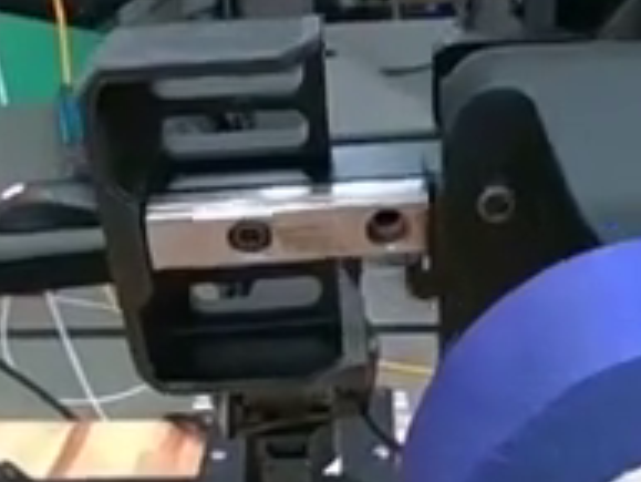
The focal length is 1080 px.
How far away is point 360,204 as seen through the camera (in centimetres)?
15.4

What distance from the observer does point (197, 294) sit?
0.565 ft

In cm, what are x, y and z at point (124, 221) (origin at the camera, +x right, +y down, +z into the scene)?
(-2.9, -0.2, 16.0)

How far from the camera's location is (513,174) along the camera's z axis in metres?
0.134

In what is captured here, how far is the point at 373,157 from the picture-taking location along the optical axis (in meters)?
0.160

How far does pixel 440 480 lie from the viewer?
0.300 feet

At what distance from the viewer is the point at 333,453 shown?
2.035 ft

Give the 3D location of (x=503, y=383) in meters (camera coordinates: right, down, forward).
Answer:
(0.016, 0.013, 0.093)

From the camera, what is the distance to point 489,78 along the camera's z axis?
0.132 m

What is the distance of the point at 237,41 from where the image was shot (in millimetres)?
160

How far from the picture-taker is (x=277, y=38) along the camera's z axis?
0.525 ft

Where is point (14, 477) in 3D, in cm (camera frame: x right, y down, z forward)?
(-17.6, 13.7, 61.4)

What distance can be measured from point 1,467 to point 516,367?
57.1cm
